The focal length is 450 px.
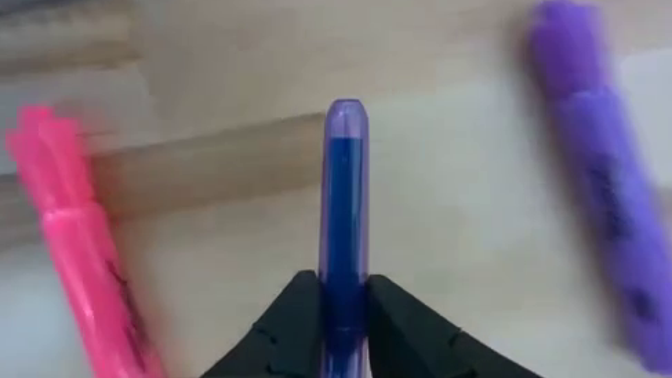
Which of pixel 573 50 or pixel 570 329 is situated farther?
pixel 570 329

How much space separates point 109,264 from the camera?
119 mm

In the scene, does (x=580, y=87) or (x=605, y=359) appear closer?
(x=580, y=87)

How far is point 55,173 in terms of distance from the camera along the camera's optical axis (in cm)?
11.5

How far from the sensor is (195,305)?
0.136 m

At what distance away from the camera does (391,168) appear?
139 millimetres

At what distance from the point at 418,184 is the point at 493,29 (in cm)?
5.1

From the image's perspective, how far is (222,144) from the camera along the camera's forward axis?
13.3cm

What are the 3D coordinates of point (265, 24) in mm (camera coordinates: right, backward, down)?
(-21, -131, -48)

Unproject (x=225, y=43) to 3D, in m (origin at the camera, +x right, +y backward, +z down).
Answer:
(-0.032, -0.131, -0.042)

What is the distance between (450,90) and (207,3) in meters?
0.076

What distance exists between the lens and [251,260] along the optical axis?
13.6 centimetres

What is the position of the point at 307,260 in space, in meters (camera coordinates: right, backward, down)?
(-0.009, -0.139, 0.022)

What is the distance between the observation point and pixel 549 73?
13.2 centimetres

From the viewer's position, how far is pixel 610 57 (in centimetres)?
14.4

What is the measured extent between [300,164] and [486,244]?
6.4 cm

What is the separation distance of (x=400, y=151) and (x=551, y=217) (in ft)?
0.176

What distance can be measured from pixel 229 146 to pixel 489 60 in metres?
0.082

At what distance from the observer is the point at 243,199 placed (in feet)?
0.442

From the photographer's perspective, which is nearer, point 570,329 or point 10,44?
point 10,44
